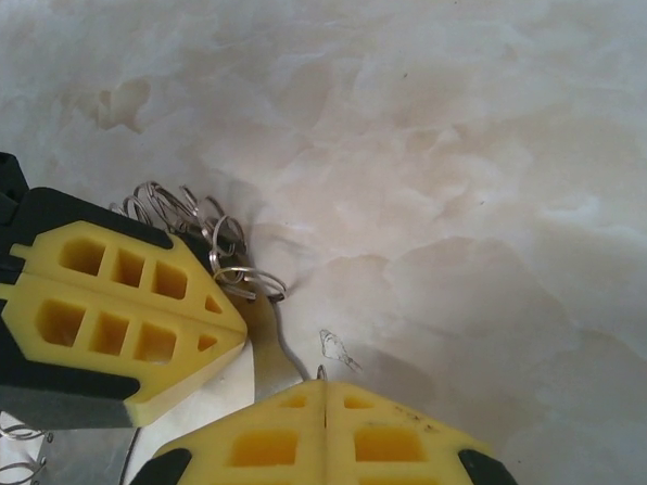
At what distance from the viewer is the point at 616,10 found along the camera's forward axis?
10.9 cm

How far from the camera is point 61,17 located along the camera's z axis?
0.835ft

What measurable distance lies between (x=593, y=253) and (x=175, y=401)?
116mm

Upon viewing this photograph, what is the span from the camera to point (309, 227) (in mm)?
141

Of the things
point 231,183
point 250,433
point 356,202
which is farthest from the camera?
point 231,183

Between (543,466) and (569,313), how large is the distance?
0.036m

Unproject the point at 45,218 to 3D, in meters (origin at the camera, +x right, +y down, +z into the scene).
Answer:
(-0.073, -0.006, 0.111)

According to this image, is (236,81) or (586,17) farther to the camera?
(236,81)

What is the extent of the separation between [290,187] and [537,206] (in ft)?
0.255

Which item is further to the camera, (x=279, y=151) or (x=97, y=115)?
(x=97, y=115)

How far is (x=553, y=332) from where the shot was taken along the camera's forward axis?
0.334ft

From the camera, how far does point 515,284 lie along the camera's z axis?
0.108 m

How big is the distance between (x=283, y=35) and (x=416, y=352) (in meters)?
0.126

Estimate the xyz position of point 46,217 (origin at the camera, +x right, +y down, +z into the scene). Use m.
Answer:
(-0.073, -0.007, 0.112)

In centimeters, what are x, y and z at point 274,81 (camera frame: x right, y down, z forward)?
(-1.9, -6.1, 16.1)

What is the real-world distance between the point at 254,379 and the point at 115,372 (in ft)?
0.155

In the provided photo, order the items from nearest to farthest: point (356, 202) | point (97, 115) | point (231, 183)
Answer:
1. point (356, 202)
2. point (231, 183)
3. point (97, 115)

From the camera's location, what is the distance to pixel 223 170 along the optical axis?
0.165 meters

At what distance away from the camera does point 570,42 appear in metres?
0.113

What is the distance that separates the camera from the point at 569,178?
10.7 cm

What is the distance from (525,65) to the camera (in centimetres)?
11.7

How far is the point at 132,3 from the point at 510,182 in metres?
0.212

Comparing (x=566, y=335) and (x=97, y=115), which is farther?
(x=97, y=115)
